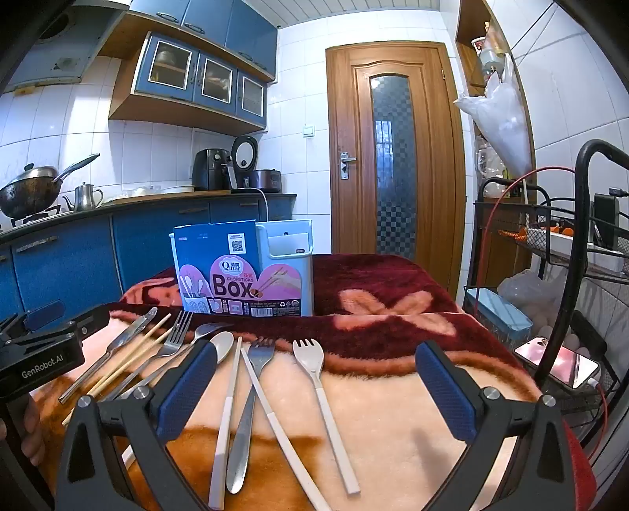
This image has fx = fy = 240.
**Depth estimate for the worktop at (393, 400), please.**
15.1 cm

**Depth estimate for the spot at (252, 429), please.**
12.9 cm

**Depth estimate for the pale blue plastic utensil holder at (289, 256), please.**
27.4 cm

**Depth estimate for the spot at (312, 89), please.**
135.5 cm

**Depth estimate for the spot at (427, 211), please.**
133.5 cm

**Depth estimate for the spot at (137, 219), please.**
64.1 cm

